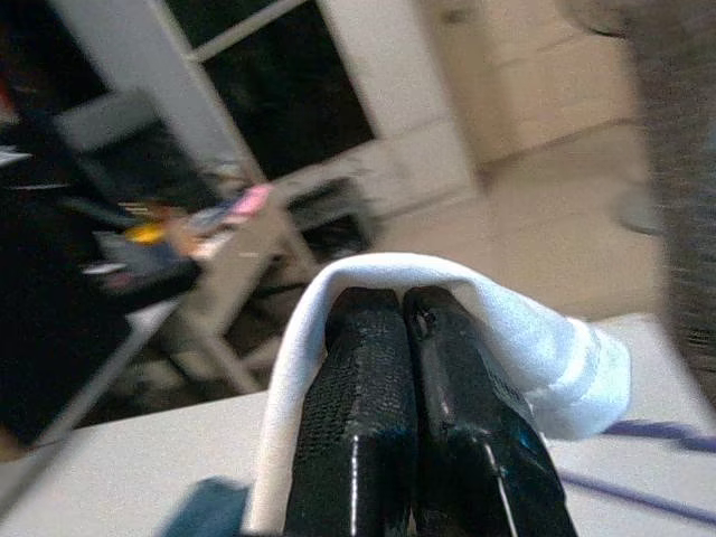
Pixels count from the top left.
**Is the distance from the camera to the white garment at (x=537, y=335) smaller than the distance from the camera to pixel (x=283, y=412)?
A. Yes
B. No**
B. No

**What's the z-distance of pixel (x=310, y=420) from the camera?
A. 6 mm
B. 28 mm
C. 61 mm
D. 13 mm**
C. 61 mm

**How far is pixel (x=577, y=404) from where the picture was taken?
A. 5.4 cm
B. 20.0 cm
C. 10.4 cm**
C. 10.4 cm

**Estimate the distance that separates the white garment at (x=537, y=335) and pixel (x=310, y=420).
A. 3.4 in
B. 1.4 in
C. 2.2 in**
C. 2.2 in

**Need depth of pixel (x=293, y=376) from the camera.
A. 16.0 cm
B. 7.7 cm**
B. 7.7 cm

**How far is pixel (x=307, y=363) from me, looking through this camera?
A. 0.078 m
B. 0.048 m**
A. 0.078 m

